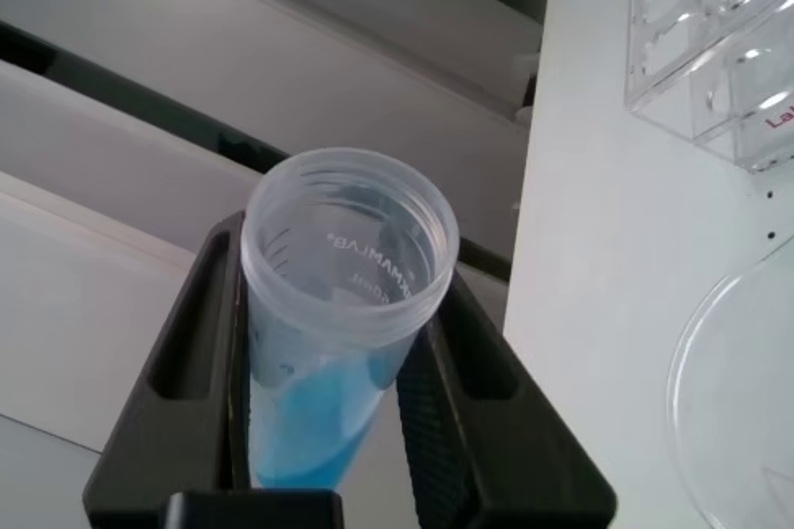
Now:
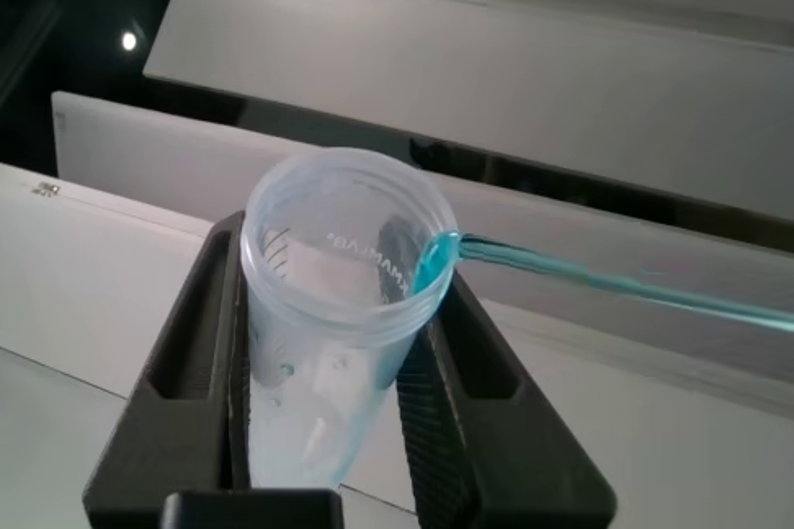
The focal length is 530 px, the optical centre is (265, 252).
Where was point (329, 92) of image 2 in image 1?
[152, 66]
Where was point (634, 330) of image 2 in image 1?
hidden
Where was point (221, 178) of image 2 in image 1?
[24, 131]
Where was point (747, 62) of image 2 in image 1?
[484, 126]
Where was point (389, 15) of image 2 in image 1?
[221, 7]
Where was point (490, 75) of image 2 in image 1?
[302, 88]
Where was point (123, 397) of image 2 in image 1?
out of view
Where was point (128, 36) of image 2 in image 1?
out of view
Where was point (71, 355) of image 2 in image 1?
out of view
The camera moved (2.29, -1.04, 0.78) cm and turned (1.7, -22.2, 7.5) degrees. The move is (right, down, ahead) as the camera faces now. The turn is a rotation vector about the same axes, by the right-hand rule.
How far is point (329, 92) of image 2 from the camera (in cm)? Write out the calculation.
In image 1: (152, 66)
Lens distortion: small
With the camera's turn undone = (152, 66) rotated by (-1.7, 22.2, -7.5) degrees = (338, 89)
Disparity in x = 338 - 329 = 9 px, too small to triangulate
Depth by eye ≈ 144.5 cm
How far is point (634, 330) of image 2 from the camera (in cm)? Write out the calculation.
In image 1: hidden, so can't triangulate
Depth by eye ≈ 91.3 cm
